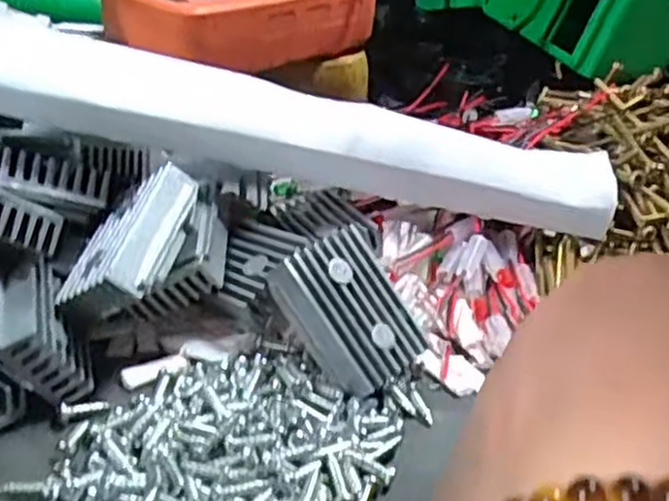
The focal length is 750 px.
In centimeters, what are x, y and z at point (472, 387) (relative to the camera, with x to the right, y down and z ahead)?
(4.2, 4.2, 22.6)

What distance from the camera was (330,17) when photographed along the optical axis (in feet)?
1.201

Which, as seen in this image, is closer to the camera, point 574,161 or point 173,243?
point 173,243

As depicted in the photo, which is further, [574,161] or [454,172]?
[574,161]

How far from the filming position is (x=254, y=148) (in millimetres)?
242

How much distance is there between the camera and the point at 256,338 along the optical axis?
0.229 metres

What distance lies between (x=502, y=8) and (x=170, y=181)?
27.3cm

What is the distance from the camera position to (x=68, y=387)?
20.8 cm

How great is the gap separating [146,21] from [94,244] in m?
0.132

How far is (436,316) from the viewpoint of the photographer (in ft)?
0.825

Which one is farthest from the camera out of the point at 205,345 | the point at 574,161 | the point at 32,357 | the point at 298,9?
the point at 298,9

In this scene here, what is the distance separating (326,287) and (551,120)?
0.183 m

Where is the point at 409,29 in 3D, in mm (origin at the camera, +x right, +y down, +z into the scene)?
(47, -137, 470)

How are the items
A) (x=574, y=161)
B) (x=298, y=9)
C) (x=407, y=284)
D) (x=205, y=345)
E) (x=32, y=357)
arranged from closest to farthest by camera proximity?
(x=32, y=357)
(x=205, y=345)
(x=407, y=284)
(x=574, y=161)
(x=298, y=9)

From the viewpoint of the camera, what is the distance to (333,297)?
8.48 inches

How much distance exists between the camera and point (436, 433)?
0.211 metres

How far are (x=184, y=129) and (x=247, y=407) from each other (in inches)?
3.45

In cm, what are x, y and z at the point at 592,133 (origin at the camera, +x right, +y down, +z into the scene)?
(11.8, -5.4, 34.0)

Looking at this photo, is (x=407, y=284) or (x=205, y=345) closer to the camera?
(x=205, y=345)

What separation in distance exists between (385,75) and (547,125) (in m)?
0.101

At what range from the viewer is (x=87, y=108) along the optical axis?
0.223 metres

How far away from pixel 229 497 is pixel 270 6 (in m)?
0.227

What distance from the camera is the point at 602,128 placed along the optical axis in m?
0.339
